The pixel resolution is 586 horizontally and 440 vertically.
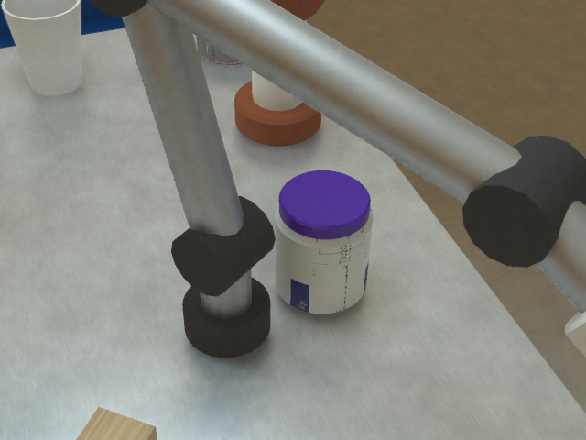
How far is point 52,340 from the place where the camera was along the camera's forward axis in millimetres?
743

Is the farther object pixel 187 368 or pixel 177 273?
pixel 177 273

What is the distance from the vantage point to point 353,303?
77.1 cm

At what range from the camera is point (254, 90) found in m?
0.950

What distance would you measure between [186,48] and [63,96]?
1.554 feet

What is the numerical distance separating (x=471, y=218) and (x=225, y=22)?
19.3 centimetres

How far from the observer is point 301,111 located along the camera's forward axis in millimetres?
948

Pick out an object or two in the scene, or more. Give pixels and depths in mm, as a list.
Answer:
- cup [48, 42]: 971 mm

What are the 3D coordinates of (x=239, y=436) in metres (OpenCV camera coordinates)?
(-0.041, 0.167, 0.673)

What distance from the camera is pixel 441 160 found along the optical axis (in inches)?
20.31

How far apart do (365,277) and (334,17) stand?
222.0 cm

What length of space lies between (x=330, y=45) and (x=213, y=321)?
0.905 feet

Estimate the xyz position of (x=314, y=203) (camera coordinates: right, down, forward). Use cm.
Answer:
(1.8, -1.4, 72.4)

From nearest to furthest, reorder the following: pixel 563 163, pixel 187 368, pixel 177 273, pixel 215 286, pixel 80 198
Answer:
1. pixel 563 163
2. pixel 215 286
3. pixel 187 368
4. pixel 177 273
5. pixel 80 198

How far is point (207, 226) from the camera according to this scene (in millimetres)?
659

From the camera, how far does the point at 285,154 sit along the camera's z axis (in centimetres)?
94.7

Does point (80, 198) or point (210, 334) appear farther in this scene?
point (80, 198)

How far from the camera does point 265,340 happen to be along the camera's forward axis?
74.7cm
